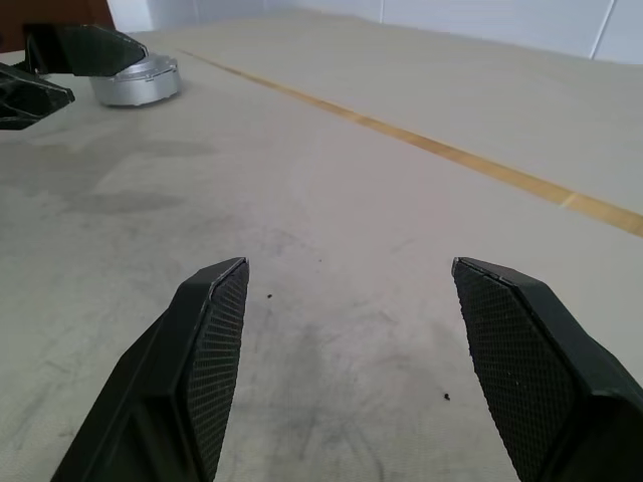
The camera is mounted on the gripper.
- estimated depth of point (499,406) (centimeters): 8.0
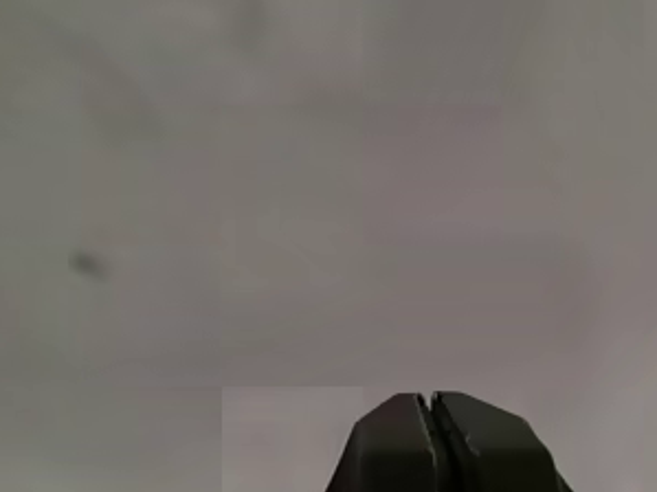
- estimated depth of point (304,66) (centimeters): 14.5
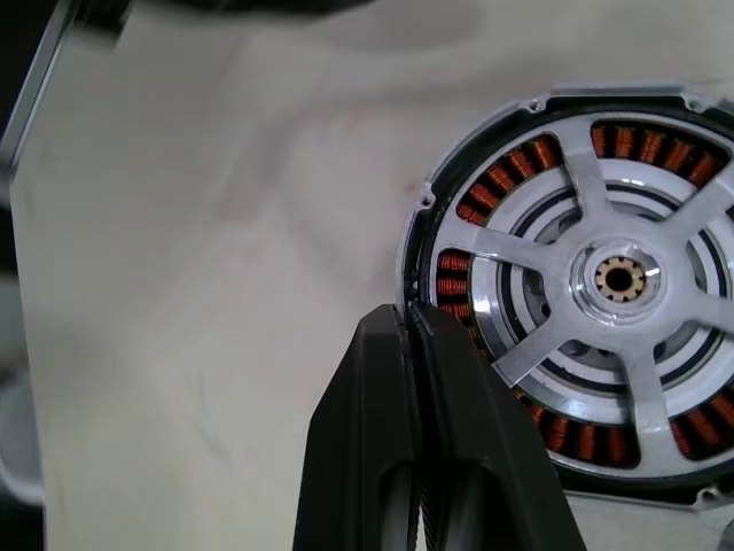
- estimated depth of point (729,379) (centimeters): 8.5
